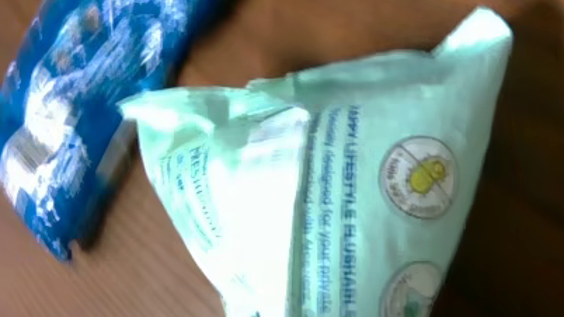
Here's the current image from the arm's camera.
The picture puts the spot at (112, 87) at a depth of 13.9 centimeters.
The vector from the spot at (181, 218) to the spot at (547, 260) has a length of 7.4 centimeters.
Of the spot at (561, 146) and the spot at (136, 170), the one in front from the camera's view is the spot at (561, 146).
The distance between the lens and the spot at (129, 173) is 16.6 centimeters.
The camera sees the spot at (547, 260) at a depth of 8.3 centimeters.
